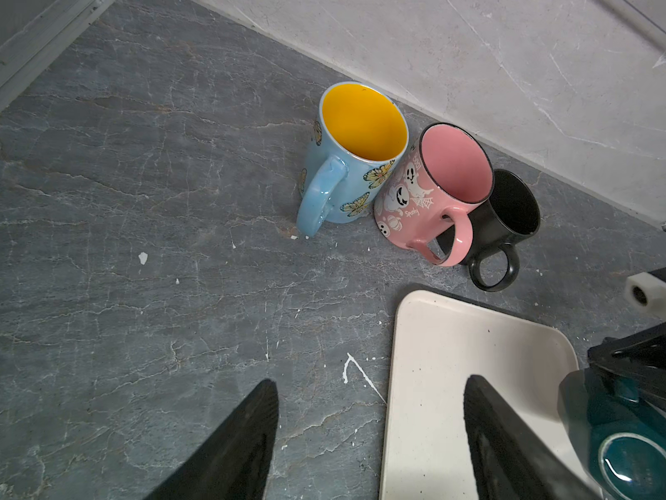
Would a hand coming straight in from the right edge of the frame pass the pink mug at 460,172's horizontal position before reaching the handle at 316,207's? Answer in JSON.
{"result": "yes"}
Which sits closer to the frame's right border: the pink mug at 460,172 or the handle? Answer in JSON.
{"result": "the pink mug"}
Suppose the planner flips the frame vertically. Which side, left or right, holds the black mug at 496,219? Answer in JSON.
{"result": "right"}
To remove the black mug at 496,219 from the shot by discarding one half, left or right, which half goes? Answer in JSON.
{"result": "right"}
